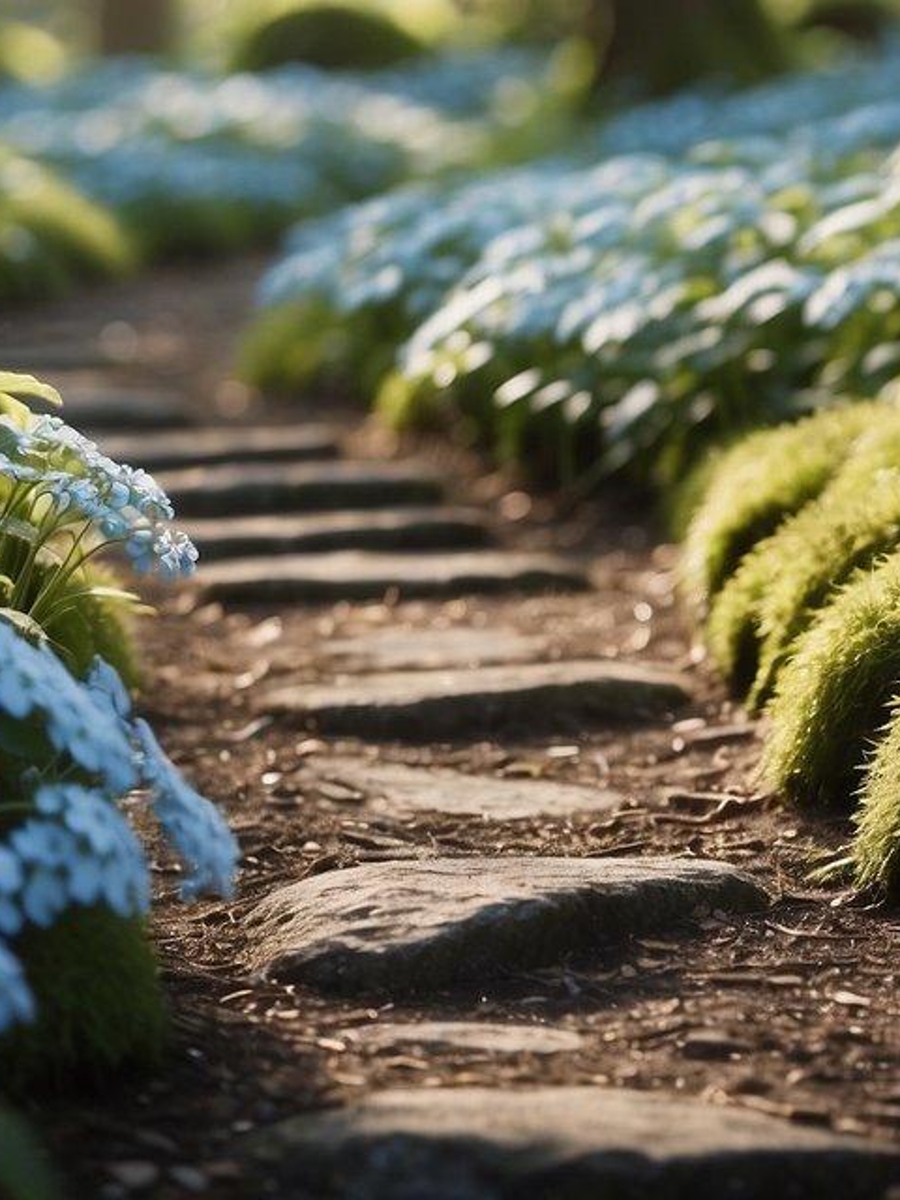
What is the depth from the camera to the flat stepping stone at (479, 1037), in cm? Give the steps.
Opposite edges: (343, 1034), (584, 1040)
Physical size across the view ≈ 29.1 cm
Size in pixels = √((584 − 343)² + (1040 − 1034)²) = 241 px
Focal length ≈ 2030 px
Depth = focal length × physical size ÷ size in pixels = 2030 × 29.1 ÷ 241 = 245.1 cm
